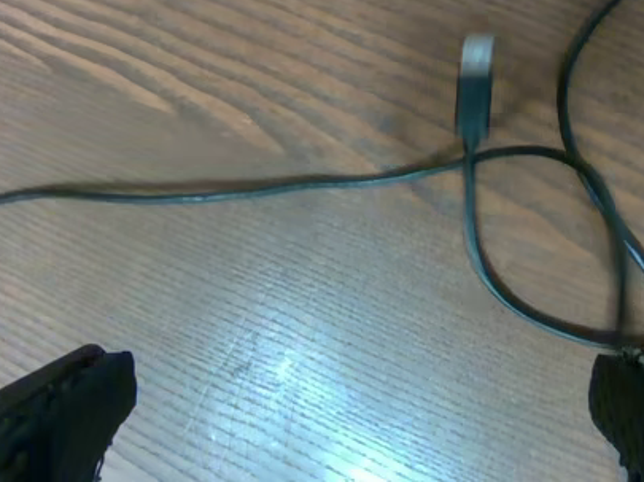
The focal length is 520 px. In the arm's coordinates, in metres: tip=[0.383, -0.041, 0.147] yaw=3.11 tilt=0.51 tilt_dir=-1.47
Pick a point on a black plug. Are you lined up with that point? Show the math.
Black plug: at (476, 59)
Where the gripper would land: (386, 282)
Offset right in the picture ≈ 0.042 m
Offset up in the picture ≈ 0.106 m
Picture right, in the arm's axes = (cos(yaw), sin(yaw)) = (cos(3.11), sin(3.11)) = (-1.000, 0.032)
Picture up, in the arm's axes = (-sin(yaw), cos(yaw)) = (-0.032, -1.000)
Move = offset right * picture right + offset up * picture up = 0.042 * (-1.000, 0.032) + 0.106 * (-0.032, -1.000) = (-0.045, -0.105) m
Target = tip + move = (0.383, -0.041) + (-0.045, -0.105) = (0.338, -0.146) m
Distance to move = sqrt((-0.045)^2 + (-0.105)^2) = 0.114 m
Lined up (within 0.02 m)? 0.114 >= 0.02, so no
